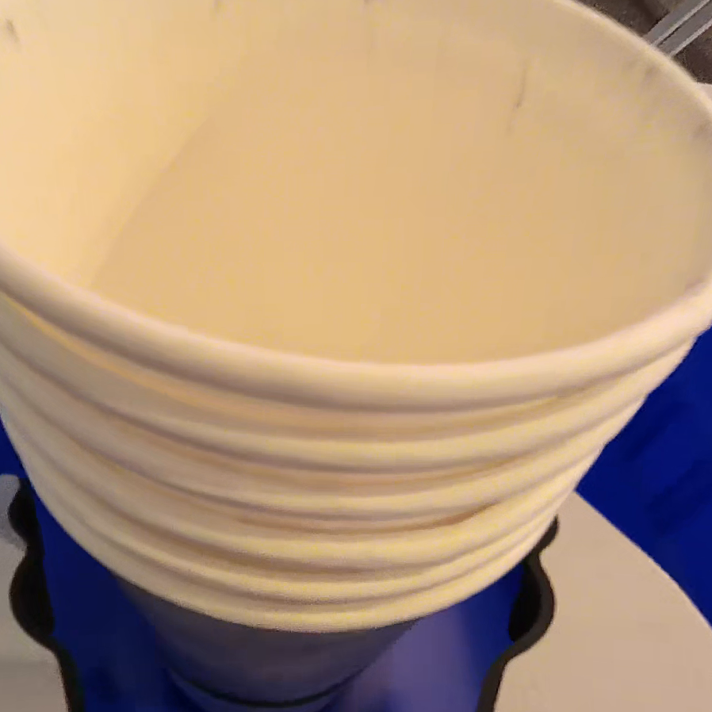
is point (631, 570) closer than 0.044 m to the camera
No.

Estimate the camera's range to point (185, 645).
10.5 cm.

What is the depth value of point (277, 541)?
6.4 cm.

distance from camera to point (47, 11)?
8.9 cm.

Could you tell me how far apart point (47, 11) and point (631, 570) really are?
11.1 cm.

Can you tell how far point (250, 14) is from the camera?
11.0 cm.

